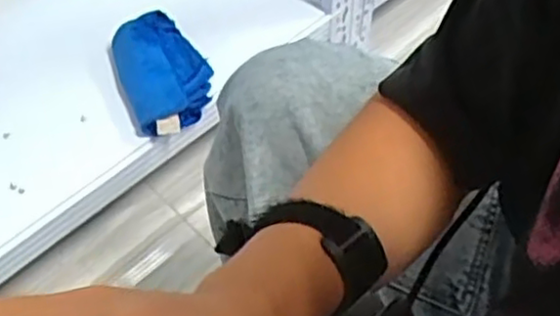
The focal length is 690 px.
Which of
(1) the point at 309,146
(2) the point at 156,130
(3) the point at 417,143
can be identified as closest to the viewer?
(3) the point at 417,143

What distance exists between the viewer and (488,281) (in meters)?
0.521

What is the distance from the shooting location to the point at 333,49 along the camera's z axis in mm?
544

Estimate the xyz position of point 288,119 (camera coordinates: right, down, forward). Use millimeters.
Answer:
(6, -28, 510)

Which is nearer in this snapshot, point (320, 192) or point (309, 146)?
point (320, 192)

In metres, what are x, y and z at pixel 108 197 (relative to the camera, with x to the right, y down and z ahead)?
(-0.232, 0.053, 0.920)

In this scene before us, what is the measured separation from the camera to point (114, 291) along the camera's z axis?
0.822 ft

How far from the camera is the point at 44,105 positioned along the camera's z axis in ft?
3.132

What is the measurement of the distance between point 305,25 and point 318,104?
56.0 centimetres

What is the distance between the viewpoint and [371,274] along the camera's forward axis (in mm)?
343

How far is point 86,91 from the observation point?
0.958 m

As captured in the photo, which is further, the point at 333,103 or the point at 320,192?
the point at 333,103

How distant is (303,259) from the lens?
315 mm

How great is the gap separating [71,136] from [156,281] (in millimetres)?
238

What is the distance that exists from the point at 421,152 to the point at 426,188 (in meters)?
0.020

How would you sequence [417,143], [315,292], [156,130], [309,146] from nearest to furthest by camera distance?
[315,292] < [417,143] < [309,146] < [156,130]

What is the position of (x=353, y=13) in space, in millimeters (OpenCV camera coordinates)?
(116, -229, 1099)

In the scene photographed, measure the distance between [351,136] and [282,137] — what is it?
118 millimetres

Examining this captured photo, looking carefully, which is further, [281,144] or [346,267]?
[281,144]

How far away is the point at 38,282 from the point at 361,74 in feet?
2.093

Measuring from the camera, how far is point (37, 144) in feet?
3.115

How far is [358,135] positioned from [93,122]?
63.0 cm

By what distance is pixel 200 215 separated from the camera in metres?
1.009
